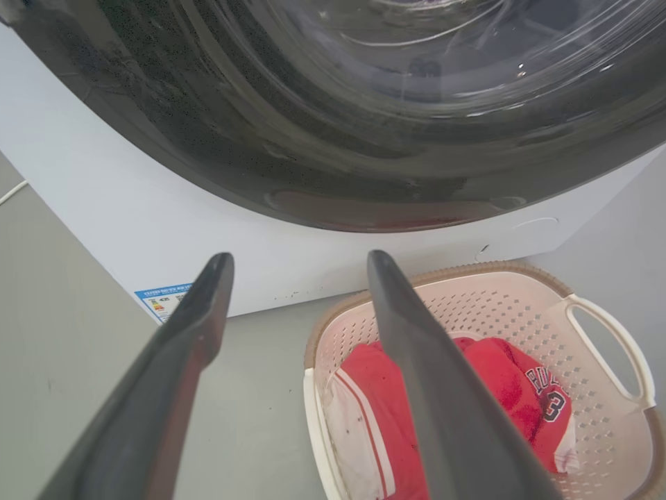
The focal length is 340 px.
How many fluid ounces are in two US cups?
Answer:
Two US cups contain 16 US fluid ounces.
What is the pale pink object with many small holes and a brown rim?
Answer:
A laundry basket
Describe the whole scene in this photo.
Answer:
A gripper with two dark fingers points down at a floor in front of a white appliance with a large round dark door. To the right, a pale perforated container holds red and white clothing. A small colourful label is stuck low on the appliance's front.
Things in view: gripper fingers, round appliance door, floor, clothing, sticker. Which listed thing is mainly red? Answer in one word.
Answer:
Clothing
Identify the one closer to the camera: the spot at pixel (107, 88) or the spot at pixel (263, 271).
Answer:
the spot at pixel (107, 88)
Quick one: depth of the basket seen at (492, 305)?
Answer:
17.4 in
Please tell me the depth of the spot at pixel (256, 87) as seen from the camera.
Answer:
7.3 in
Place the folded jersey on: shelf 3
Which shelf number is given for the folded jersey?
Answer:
Shelf 3
